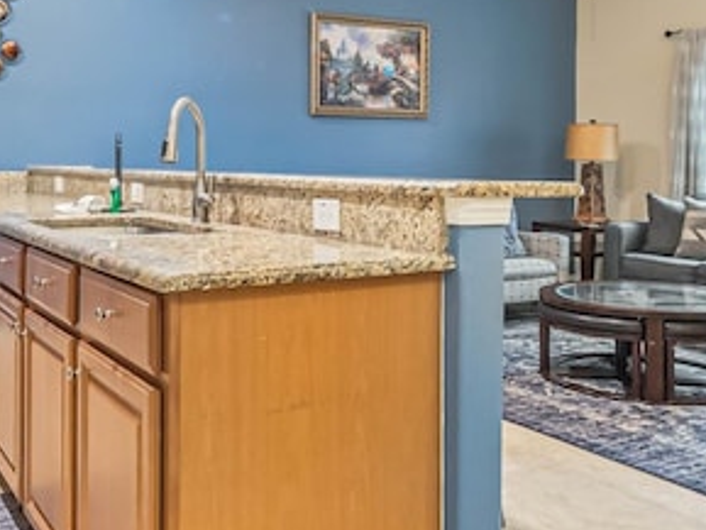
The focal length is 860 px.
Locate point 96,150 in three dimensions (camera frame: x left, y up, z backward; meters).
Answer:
(1.54, 0.69, -5.04)

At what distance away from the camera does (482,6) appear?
663cm

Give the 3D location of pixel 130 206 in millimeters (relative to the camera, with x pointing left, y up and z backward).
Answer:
(903, 240, -3442)

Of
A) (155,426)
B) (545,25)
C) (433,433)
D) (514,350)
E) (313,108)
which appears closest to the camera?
(155,426)

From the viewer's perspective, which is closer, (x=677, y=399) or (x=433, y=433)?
(x=433, y=433)

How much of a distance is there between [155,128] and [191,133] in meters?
0.24

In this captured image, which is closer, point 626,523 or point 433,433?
point 433,433

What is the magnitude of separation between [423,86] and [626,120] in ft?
5.60

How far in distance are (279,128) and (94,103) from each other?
1.31 metres

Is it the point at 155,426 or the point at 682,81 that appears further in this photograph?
the point at 682,81

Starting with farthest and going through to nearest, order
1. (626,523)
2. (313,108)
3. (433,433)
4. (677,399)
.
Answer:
(313,108) → (677,399) → (626,523) → (433,433)

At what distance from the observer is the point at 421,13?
20.7 ft

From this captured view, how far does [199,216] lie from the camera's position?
2.63 metres

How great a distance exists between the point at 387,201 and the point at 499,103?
5.14 meters

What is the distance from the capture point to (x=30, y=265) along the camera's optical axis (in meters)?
2.30

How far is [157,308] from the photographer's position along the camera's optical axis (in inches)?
60.7

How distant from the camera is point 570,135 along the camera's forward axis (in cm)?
650

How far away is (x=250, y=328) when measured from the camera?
1.59 metres

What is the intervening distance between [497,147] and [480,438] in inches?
207

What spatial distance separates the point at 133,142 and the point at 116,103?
260mm

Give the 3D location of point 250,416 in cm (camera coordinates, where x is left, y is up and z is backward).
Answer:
(19, -27, -160)

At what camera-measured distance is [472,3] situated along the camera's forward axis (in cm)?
658

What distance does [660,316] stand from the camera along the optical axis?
3.80 meters
